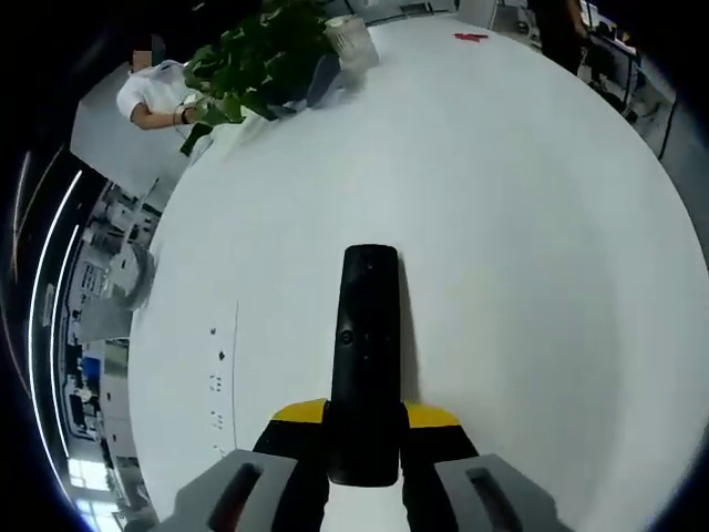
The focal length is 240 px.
Is pixel 515,394 or is the white table at 532,222 the farther one from the camera?
white table at 532,222
If I'm looking through this camera, how far away is the long black remote control at 367,344 in centimetres? Number only.
12.3
In terms of distance from the camera, by what margin does pixel 332,85 exceed pixel 502,242 in centimetres? Number only.
14.7
